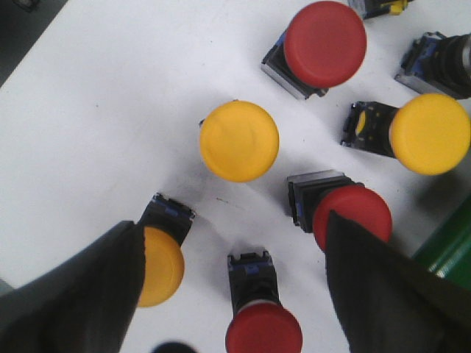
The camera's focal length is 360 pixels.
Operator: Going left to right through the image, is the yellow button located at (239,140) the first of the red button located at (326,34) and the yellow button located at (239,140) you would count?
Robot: yes
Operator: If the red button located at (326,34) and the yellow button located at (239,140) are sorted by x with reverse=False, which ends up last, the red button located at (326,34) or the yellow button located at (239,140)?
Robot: the red button
